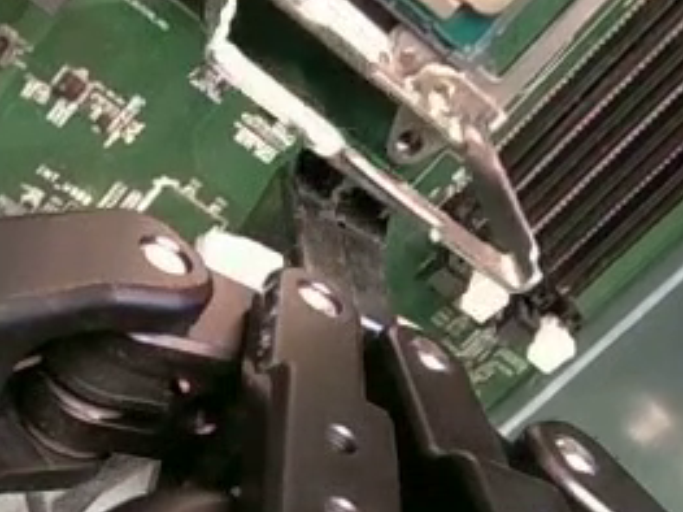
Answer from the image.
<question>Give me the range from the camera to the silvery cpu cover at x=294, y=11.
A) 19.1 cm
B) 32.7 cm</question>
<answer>A)</answer>
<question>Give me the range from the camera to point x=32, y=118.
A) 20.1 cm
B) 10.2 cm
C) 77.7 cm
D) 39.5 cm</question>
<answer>A)</answer>
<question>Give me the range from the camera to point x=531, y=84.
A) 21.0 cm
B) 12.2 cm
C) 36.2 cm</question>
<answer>A)</answer>
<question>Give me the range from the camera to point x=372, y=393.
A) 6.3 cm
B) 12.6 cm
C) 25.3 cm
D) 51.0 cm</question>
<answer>B)</answer>
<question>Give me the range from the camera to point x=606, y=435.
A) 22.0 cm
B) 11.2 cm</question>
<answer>A)</answer>
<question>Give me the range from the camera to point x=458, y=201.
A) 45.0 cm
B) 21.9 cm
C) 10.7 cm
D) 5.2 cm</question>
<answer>B)</answer>
